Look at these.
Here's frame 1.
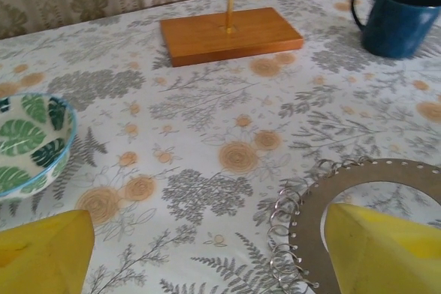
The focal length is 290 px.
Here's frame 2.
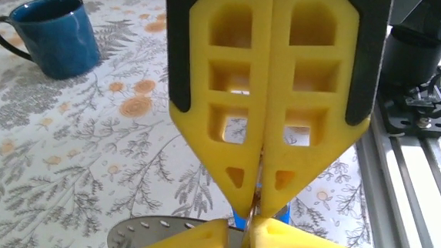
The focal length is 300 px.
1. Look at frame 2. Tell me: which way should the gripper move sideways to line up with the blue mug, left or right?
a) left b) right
a
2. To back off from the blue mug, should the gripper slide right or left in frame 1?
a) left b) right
a
